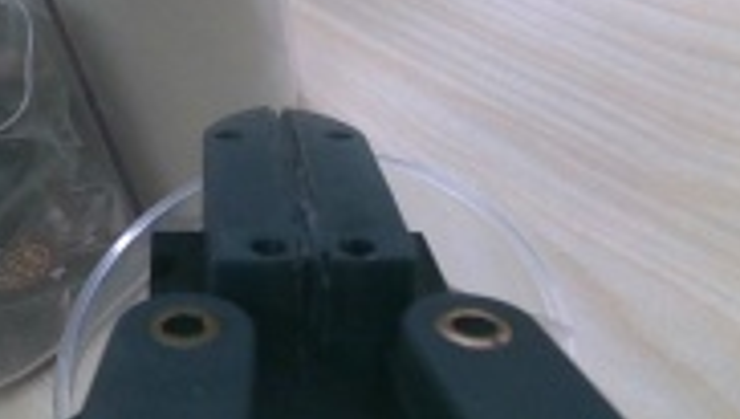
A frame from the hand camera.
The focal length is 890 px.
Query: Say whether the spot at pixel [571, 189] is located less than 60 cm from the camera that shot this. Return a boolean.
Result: True
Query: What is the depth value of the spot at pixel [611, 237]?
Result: 24.0 cm
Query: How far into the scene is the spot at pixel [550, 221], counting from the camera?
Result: 24.5 cm
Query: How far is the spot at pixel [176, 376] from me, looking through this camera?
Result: 6.6 cm
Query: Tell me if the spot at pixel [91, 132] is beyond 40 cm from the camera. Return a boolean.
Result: False
